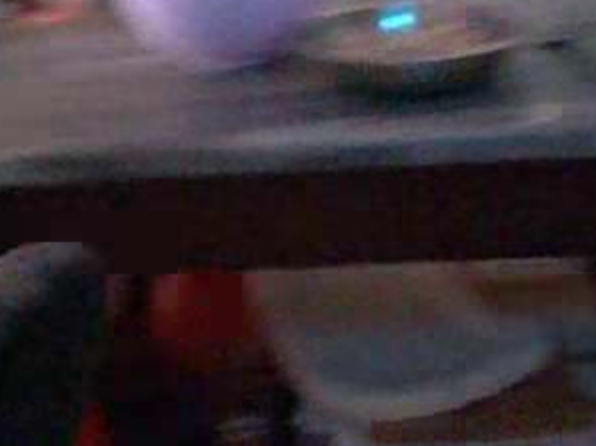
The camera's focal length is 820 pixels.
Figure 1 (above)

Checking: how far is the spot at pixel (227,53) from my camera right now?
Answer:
The spot at pixel (227,53) lies at roughly 50.0 cm from the camera.
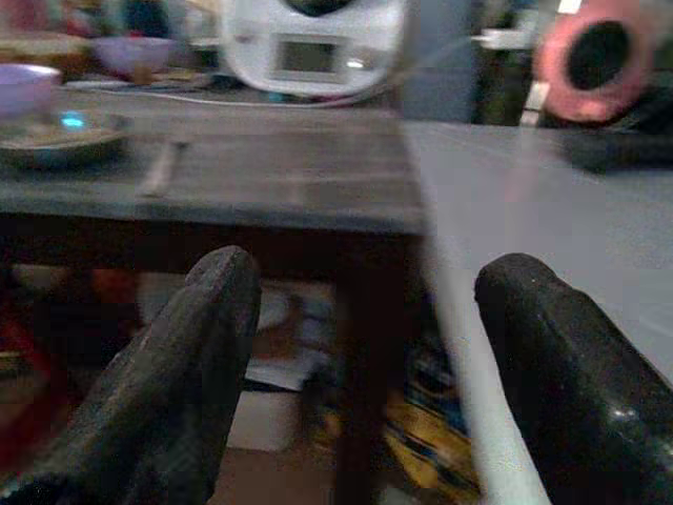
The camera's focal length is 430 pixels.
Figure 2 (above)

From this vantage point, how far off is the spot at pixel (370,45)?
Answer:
Measured from the camera, the spot at pixel (370,45) is 65.6 cm away.
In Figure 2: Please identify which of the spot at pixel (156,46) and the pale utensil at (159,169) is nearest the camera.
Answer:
Between the spot at pixel (156,46) and the pale utensil at (159,169), the lens is nearest to the pale utensil at (159,169).
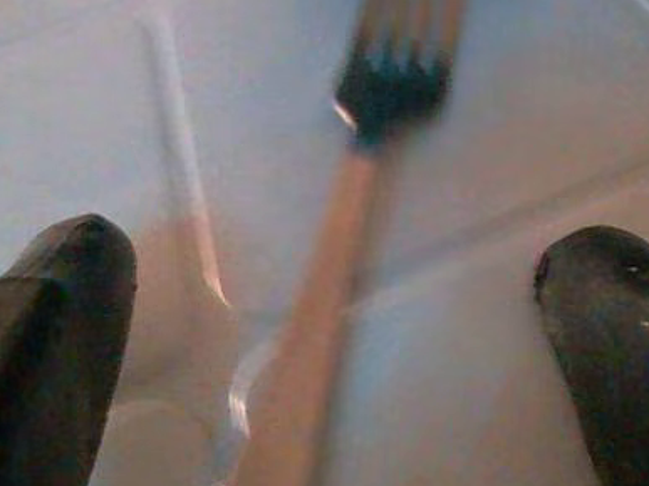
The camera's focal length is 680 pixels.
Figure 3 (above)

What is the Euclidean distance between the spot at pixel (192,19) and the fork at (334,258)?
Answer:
Straight-line distance, the spot at pixel (192,19) to the fork at (334,258): 8.2 cm.
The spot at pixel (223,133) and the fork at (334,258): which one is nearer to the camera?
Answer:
For the spot at pixel (223,133) versus the fork at (334,258), closer to the camera is the fork at (334,258).
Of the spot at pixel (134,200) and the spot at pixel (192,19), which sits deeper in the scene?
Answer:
Between the spot at pixel (192,19) and the spot at pixel (134,200), the one that lies farther from the camera is the spot at pixel (192,19).
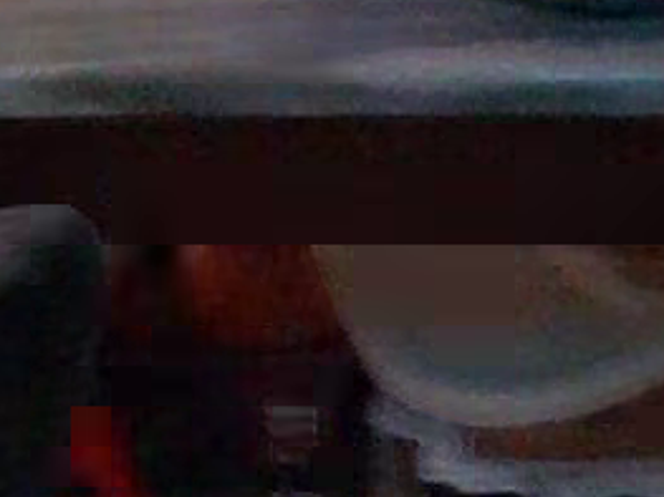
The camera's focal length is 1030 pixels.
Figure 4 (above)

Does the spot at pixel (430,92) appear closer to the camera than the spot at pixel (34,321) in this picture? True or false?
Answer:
false
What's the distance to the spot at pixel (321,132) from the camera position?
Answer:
From where the picture was taken, the spot at pixel (321,132) is about 35.5 cm away.
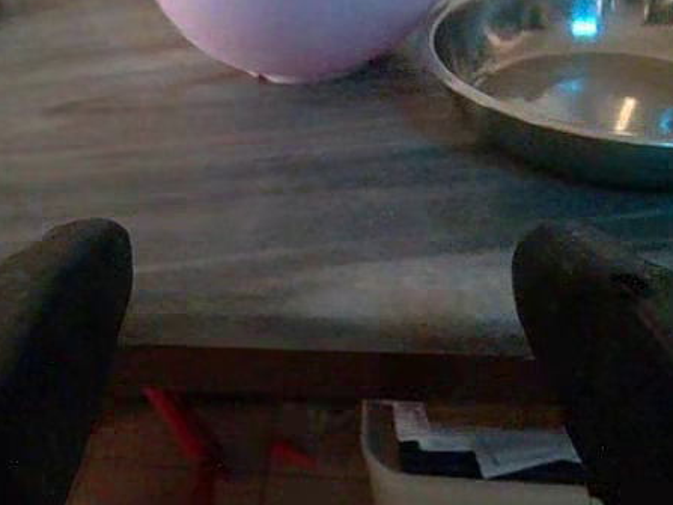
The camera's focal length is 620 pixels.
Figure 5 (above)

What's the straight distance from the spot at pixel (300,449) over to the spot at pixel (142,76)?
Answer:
The spot at pixel (300,449) and the spot at pixel (142,76) sit about 72.6 cm from each other.
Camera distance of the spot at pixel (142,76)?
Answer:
The spot at pixel (142,76) is at a depth of 28.4 cm.
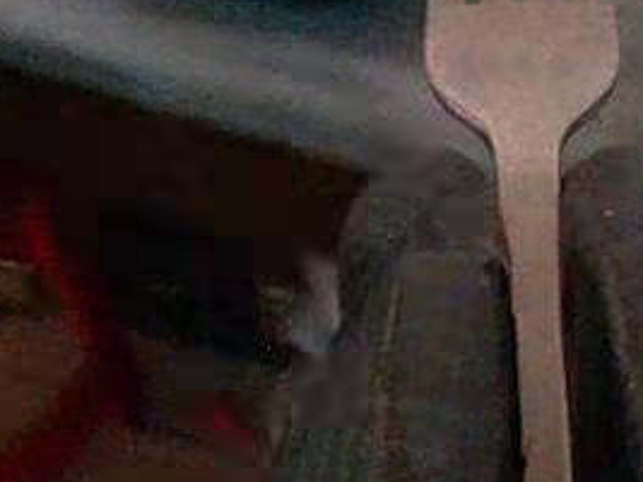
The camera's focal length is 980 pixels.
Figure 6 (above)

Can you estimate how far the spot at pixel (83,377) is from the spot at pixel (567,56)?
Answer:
The vector from the spot at pixel (567,56) to the spot at pixel (83,377) has a length of 85.6 cm.
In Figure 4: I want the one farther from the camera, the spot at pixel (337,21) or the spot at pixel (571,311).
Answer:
Of the spot at pixel (337,21) and the spot at pixel (571,311), the more remote from the camera is the spot at pixel (571,311).
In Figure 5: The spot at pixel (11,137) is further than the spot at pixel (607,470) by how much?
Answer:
From the viewpoint, the spot at pixel (11,137) is farther than the spot at pixel (607,470) by approximately 17.0 cm.
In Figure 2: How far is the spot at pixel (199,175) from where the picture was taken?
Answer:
Measured from the camera, the spot at pixel (199,175) is 39.1 cm away.
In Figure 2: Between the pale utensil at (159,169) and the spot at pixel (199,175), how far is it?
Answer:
A string stretched from the spot at pixel (199,175) to the pale utensil at (159,169) would measure 4.1 cm.
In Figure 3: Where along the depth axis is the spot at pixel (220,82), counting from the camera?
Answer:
The distance between the lens and the spot at pixel (220,82) is 14.5 cm.
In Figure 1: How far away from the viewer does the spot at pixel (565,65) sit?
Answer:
The depth of the spot at pixel (565,65) is 49.0 cm.
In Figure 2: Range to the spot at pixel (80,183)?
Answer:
From where the picture was taken, the spot at pixel (80,183) is about 36.5 cm away.
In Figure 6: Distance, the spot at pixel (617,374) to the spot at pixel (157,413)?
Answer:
The distance separating the spot at pixel (617,374) and the spot at pixel (157,413) is roughly 103.1 cm.
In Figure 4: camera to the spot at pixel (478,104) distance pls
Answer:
Looking through the camera, the spot at pixel (478,104) is about 34.5 cm away.
